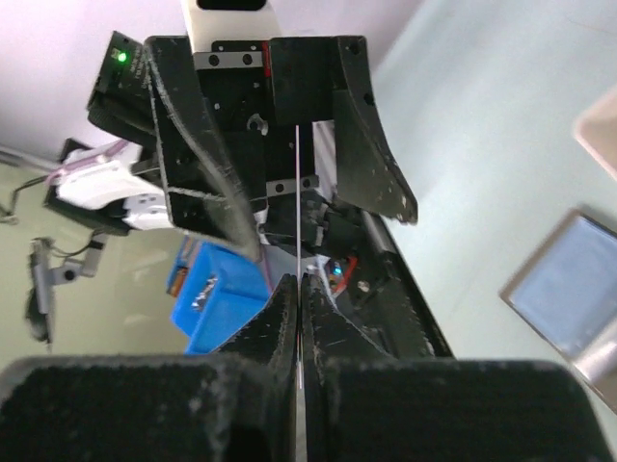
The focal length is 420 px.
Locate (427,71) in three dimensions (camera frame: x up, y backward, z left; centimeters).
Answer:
(22.8, -59.3, -17.0)

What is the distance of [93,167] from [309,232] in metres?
0.260

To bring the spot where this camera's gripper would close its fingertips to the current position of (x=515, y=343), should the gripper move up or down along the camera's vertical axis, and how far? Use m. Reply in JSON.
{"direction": "down", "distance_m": 0.085}

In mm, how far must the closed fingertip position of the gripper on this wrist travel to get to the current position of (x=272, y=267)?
685

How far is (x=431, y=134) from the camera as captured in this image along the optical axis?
55.0 cm

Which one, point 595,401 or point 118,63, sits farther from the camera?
point 595,401

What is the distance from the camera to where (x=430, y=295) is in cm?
47.8

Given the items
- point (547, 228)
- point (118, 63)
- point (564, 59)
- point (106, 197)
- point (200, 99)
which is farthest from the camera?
point (106, 197)

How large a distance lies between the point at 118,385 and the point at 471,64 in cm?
58.1

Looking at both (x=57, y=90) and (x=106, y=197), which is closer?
(x=106, y=197)

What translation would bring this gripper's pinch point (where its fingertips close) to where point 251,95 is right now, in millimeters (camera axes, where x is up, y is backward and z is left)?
(98, -97, 31)

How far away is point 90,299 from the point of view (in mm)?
1389

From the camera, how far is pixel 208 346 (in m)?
0.783

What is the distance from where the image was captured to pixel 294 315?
0.102m

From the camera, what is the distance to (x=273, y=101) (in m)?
0.242

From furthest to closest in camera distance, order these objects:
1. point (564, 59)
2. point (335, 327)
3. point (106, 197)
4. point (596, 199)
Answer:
point (106, 197) → point (564, 59) → point (596, 199) → point (335, 327)

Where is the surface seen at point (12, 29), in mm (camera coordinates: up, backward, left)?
(299, -602, 439)

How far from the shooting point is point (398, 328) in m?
0.500

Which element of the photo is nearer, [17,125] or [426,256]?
[426,256]

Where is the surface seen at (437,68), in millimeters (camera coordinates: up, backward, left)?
(225, -576, -178)

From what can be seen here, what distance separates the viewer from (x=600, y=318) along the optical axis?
32.7 cm

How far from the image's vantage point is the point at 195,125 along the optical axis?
0.620ft

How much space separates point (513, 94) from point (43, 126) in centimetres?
73.5

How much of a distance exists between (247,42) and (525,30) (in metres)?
0.382

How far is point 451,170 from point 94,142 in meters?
0.623

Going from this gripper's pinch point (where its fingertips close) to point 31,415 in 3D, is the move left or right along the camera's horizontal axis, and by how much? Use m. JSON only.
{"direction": "left", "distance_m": 0.018}

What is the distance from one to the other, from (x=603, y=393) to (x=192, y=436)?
1.242ft
